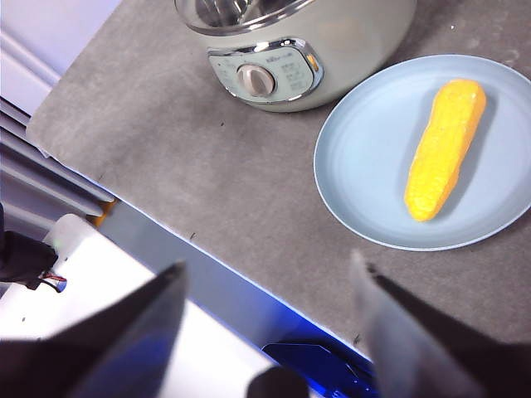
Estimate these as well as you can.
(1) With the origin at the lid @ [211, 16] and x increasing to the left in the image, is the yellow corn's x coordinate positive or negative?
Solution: negative
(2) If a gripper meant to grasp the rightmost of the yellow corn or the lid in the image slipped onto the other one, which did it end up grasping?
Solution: the lid
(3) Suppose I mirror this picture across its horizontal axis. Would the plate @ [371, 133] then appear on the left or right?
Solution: right
